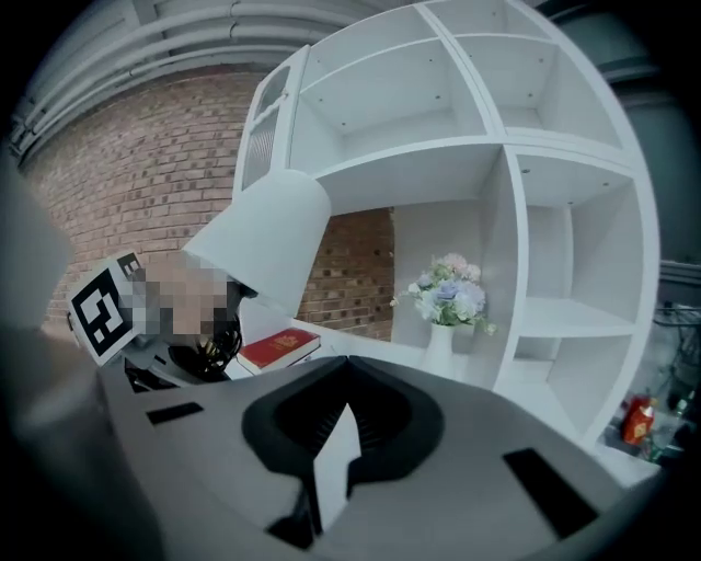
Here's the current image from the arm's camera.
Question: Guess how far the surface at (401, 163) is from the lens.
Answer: ~23.8 cm

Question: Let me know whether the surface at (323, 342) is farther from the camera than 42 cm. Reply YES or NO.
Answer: YES

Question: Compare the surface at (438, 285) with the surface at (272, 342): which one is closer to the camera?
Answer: The surface at (438, 285)

